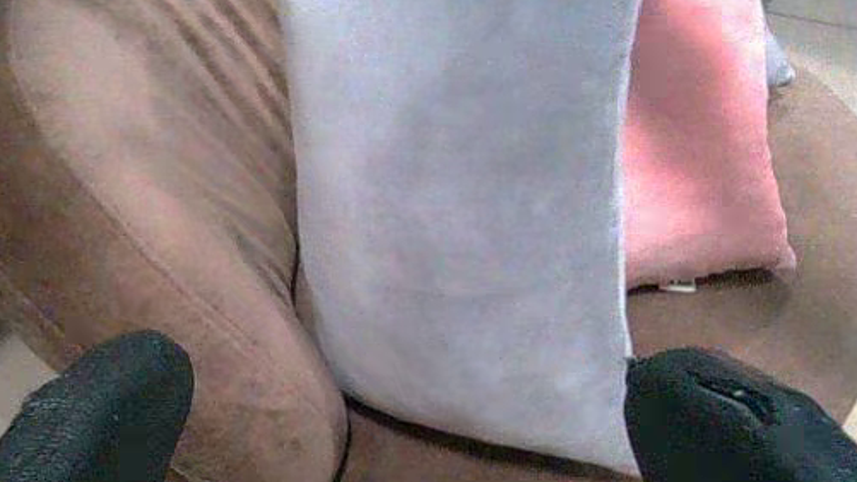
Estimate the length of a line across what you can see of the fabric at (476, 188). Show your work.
Real size ~ 19.3 cm
Opposite edges: (298, 188), (620, 188)
Size in pixels = 620 - 298 = 322 px
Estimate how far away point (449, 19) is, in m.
0.336
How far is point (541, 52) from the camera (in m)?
0.333
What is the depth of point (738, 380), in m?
0.081
